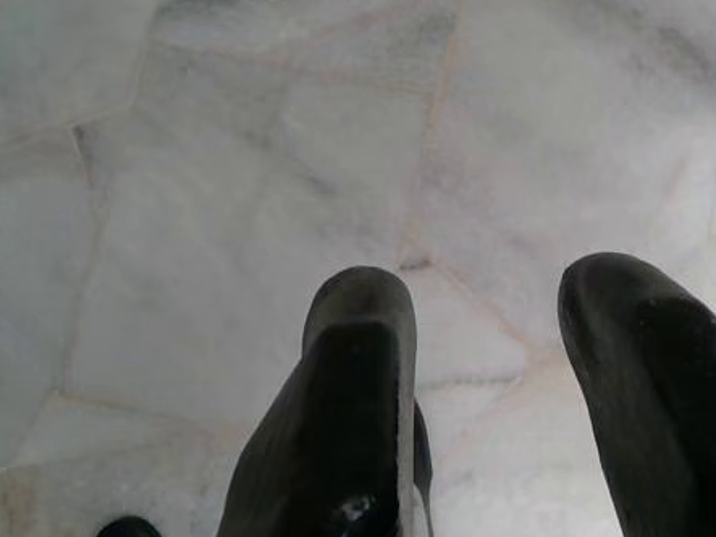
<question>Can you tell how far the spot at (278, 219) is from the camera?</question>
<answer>approx. 68.5 cm</answer>
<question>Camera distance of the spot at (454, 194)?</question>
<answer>approx. 66.8 cm</answer>
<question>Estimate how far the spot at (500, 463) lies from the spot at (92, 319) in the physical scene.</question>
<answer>approx. 44.0 cm</answer>
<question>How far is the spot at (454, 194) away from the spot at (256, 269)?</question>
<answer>approx. 21.8 cm</answer>
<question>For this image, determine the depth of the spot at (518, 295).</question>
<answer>approx. 64.8 cm</answer>
